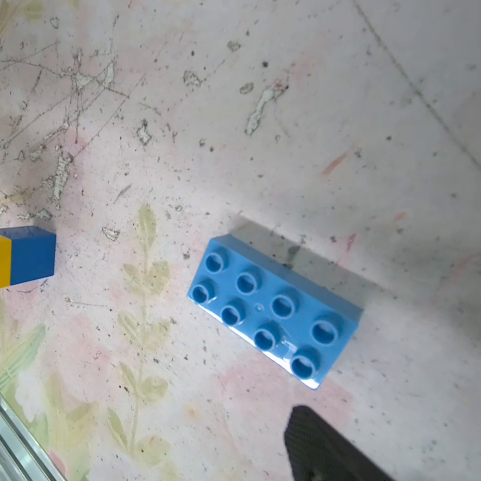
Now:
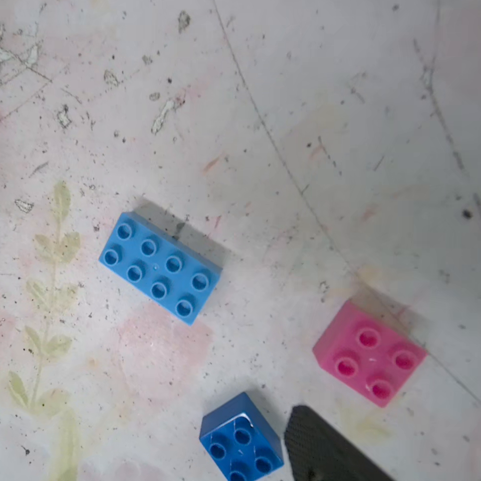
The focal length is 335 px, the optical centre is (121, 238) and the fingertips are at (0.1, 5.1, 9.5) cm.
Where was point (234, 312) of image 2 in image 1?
[388, 373]
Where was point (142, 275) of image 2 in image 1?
[242, 317]
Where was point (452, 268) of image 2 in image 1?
out of view
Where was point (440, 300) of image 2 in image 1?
out of view
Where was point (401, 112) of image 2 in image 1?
out of view
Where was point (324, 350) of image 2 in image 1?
out of view
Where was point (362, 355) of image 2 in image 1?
out of view
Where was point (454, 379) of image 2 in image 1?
out of view
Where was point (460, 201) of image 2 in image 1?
out of view
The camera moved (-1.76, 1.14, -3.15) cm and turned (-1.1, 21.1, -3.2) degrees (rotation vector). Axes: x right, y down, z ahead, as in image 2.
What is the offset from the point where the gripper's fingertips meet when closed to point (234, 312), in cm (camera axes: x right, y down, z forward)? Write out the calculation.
Match in image 1: (388, 373)
Lens distortion: small
Without the rotation = (388, 373) rotated by (1.1, -21.1, 3.2) degrees = (219, 351)
Parallax in y = 351 − 312 = 39 px
Pixels from centre = 351 − 238 = 113 px
Depth = (focal length × move down − pixels from centre × move ahead) / parallax = (335 × 1.14 − 113 × (-3.15)) / 39 = (381.9 − (-355.95)) / 39 = 737.85 / 39 = 18.9 cm
Right of the camera ≈ 6.4 cm
Down from the camera ≈ 3.9 cm
Offset = (right, down, depth) − fingertips = (6.4, 3.9, 18.9) − (0.1, 5.1, 9.5) = (6.3, -1.2, 9.4) cm
Would closing now pinch that exact spot? no
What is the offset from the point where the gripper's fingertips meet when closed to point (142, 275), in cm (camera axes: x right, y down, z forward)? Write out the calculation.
Match in image 1: (242, 317)
Lens distortion: small
Without the rotation = (242, 317) rotated by (1.1, -21.1, 3.2) degrees = (110, 309)
Parallax in y = 309 − 275 = 34 px
Pixels from centre = 309 − 238 = 71 px
Depth = (focal length × move down − pixels from centre × move ahead) / parallax = (335 × 1.14 − 71 × (-3.15)) / 34 = (381.9 − (-223.65)) / 34 = 605.55 / 34 = 17.8 cm
Right of the camera ≈ 1.1 cm
Down from the camera ≈ 1.8 cm
Offset = (right, down, depth) − fingertips = (1.1, 1.8, 17.8) − (0.1, 5.1, 9.5) = (1.0, -3.3, 8.3) cm
Would closing now pinch that exact spot? no
